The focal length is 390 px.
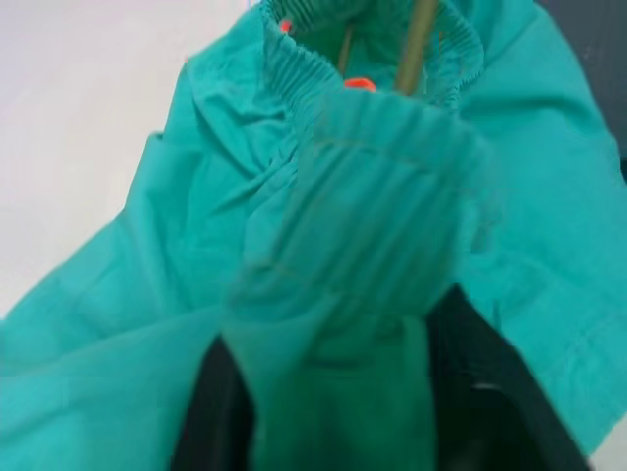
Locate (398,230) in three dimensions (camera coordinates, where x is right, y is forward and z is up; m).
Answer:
(0.014, 0.062, 0.001)

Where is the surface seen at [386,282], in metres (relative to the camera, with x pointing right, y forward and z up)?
(0.012, 0.065, -0.007)

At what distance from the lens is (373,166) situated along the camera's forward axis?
2.38 inches

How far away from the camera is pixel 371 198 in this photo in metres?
0.061

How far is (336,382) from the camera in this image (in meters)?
0.062

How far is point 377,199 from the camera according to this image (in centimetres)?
6.1

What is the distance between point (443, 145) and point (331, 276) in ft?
0.088

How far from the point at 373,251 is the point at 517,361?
1.25 inches

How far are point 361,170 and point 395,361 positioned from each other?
3.2cm

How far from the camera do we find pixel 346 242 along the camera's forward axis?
0.061 m

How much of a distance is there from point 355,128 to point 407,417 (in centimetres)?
4.8

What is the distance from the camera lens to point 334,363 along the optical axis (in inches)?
2.47

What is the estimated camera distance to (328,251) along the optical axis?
0.061 m

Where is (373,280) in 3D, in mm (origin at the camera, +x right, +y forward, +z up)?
(10, 65, -7)

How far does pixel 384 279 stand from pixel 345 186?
0.055ft

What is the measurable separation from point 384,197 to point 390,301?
0.058 ft

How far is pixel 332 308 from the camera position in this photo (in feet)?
0.205

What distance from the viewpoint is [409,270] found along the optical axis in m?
0.065
